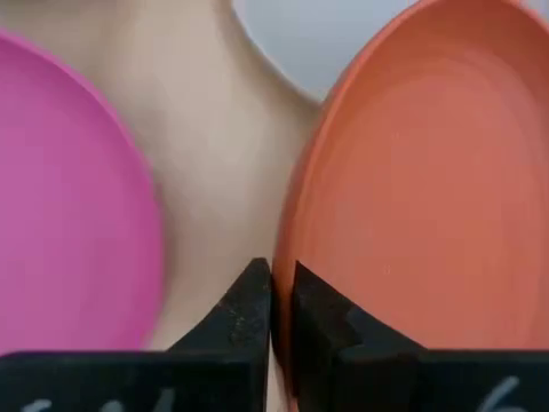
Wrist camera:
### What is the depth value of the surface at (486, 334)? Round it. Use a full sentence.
In camera coordinates, the surface at (486, 334) has a depth of 16 cm.

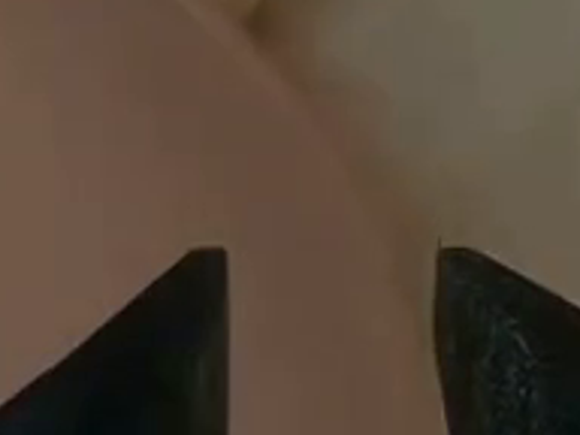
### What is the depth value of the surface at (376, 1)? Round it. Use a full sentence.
In camera coordinates, the surface at (376, 1) has a depth of 14 cm.

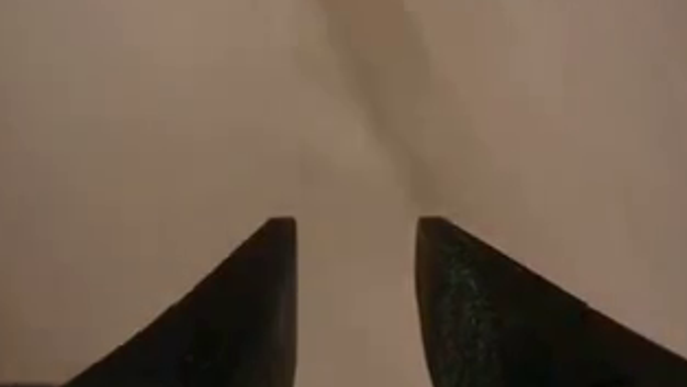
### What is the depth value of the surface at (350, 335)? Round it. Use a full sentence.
In camera coordinates, the surface at (350, 335) has a depth of 20 cm.

